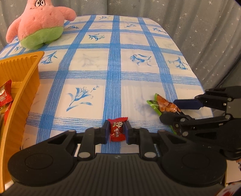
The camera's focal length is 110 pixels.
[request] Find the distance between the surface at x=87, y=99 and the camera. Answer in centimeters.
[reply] Around 19.2 centimeters.
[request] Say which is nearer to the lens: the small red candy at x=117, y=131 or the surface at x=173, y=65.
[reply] The small red candy at x=117, y=131 is closer to the camera.
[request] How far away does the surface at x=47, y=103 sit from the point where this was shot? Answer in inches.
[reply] I'd estimate 7.1 inches.
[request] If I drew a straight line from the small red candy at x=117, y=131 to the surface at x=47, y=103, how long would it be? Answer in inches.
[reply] Just about 5.6 inches.
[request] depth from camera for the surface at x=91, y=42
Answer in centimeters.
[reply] Its depth is about 29.2 centimeters.
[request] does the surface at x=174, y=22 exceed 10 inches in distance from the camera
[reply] Yes.
